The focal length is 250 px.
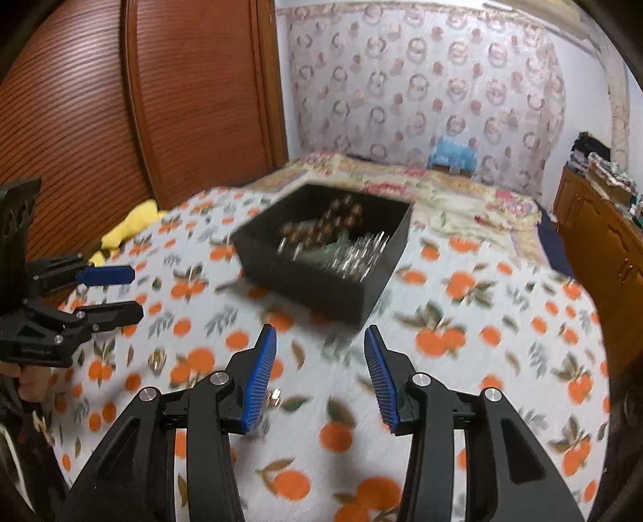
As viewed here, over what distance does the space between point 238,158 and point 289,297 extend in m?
1.116

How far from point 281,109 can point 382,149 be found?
0.973 meters

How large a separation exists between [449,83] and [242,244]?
2.009 metres

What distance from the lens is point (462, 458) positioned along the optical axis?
10.4 centimetres

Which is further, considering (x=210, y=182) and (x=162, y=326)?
(x=210, y=182)

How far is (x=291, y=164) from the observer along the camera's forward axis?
130.4 cm

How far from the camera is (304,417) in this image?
143mm

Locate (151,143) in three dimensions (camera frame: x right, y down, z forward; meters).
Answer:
(-0.612, -0.463, 0.652)

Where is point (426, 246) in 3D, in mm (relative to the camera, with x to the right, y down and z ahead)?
(121, -28, 264)

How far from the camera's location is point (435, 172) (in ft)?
3.813

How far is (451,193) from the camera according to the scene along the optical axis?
40.74 inches

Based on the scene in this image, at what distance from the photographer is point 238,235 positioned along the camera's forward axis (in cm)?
21.4

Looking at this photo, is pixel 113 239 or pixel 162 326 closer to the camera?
pixel 162 326

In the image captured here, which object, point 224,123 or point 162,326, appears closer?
point 162,326

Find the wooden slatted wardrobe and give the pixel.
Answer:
[121, 100]

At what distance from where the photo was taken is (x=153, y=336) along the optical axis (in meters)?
0.195

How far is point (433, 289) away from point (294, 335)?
134mm

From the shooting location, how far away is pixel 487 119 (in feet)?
4.192
